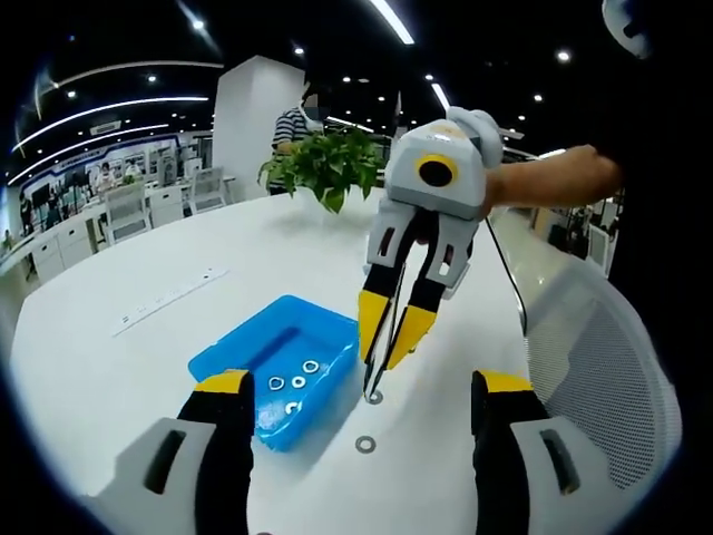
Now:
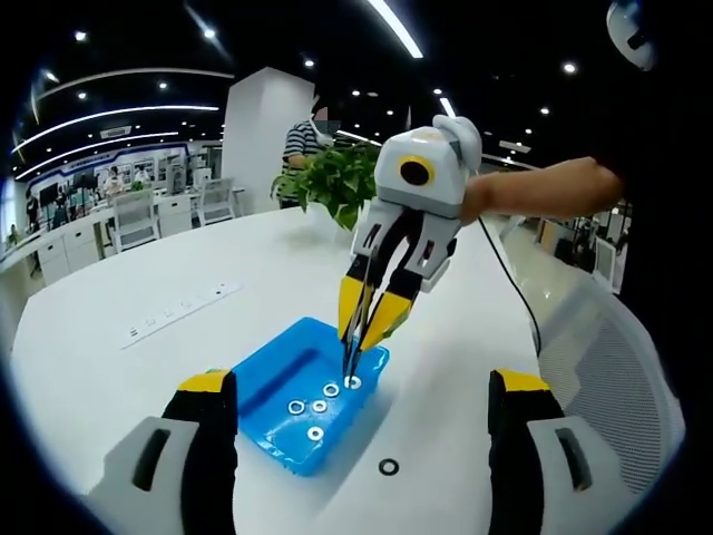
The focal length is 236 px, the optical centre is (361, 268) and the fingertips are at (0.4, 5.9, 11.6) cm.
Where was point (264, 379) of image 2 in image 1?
[246, 357]
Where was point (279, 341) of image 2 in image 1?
[259, 319]
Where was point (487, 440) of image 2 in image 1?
[471, 439]
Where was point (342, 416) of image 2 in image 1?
[320, 392]
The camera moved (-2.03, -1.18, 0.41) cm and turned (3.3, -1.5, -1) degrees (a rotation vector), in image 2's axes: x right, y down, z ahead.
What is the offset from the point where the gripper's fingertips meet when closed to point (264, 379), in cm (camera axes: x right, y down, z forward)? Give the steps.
Match in image 1: (246, 357)
Lens distortion: too large to triangulate
Estimated depth ≈ 23.5 cm
Right of the camera ≈ -11.2 cm
Down from the camera ≈ 12.8 cm
From the fingertips = (right, down, depth) − fingertips = (-11.2, 12.8, 23.5) − (0.4, 5.9, 11.6) = (-11.6, 6.9, 11.9) cm
Between the fingers? no
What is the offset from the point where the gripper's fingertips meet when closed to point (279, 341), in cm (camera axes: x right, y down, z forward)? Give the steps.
Match in image 1: (259, 319)
Lens distortion: too large to triangulate
Estimated depth ≈ 25.4 cm
Right of the camera ≈ -9.6 cm
Down from the camera ≈ 8.5 cm
From the fingertips = (right, down, depth) − fingertips = (-9.6, 8.5, 25.4) − (0.4, 5.9, 11.6) = (-10.0, 2.6, 13.8) cm
Between the fingers? no
